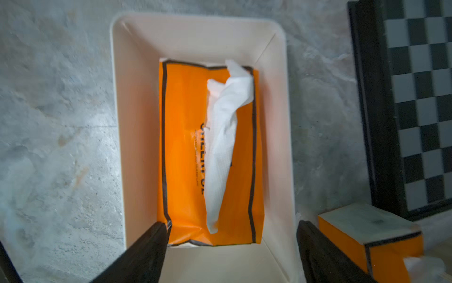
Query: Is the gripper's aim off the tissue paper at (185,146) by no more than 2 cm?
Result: Nope.
